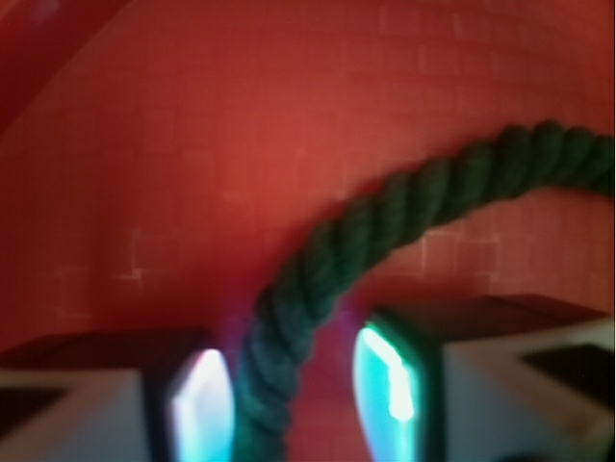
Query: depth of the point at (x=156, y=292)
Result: 6.2 cm
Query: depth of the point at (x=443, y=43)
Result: 6.2 cm
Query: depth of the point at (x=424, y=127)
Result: 6.2 cm
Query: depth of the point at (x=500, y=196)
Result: 6.3 cm
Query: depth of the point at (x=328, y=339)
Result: 6.3 cm
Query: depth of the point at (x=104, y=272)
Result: 6.2 cm
